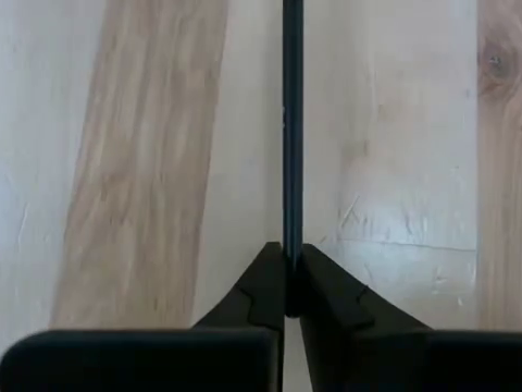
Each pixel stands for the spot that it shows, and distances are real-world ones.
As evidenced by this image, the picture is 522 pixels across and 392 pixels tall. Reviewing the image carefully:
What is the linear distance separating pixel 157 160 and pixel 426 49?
0.099m

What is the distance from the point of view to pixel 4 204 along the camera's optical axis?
12.0 cm

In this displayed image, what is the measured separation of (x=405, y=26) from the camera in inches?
4.81

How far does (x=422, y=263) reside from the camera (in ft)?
0.361

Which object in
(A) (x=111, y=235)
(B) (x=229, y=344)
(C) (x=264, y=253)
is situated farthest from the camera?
(A) (x=111, y=235)

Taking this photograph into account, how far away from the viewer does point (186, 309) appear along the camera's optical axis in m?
0.111

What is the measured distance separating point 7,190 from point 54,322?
0.048m

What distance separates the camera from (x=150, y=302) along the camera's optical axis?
0.369 feet

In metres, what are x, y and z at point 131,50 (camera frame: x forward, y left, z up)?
(0.126, 0.046, 0.052)

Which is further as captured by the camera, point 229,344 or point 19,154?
point 19,154

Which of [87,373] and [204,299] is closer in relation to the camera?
[87,373]

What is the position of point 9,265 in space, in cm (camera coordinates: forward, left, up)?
(11.6, 8.4, -2.3)

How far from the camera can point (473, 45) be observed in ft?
0.394

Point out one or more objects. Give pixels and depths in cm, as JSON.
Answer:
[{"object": "thin dark paintbrush", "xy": [292, 130], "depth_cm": 11.9}, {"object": "table", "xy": [126, 163], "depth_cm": 12.0}]

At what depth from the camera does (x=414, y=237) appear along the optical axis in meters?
0.111

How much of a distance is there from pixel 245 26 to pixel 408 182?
3.06 inches

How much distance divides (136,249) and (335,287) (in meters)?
0.069

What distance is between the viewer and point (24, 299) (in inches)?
4.51
